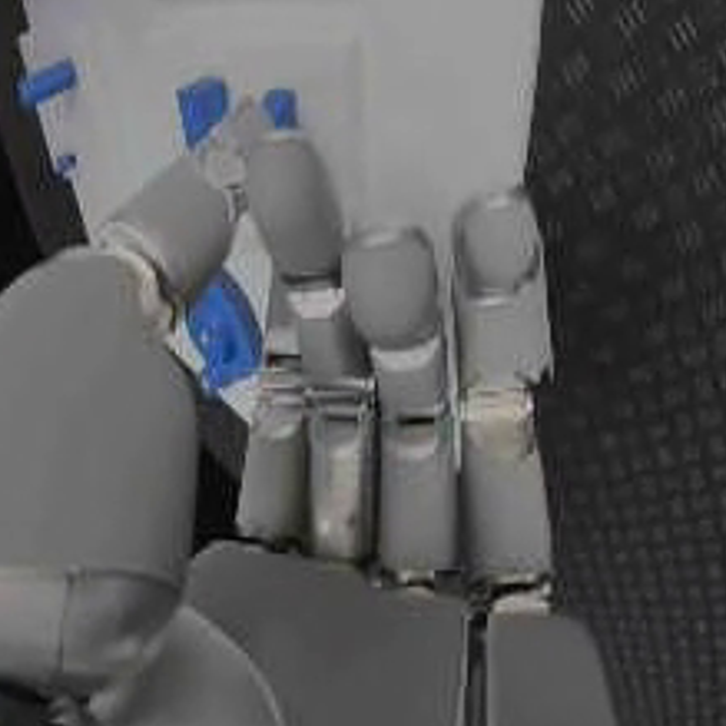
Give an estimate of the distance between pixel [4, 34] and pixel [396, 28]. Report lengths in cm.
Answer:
45.5 centimetres
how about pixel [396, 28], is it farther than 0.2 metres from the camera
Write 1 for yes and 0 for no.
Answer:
0
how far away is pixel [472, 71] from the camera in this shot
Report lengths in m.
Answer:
0.115 metres
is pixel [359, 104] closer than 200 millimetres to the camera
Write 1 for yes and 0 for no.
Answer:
1
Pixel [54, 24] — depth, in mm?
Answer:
220 millimetres
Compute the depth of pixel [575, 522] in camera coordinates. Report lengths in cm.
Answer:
17.5 centimetres
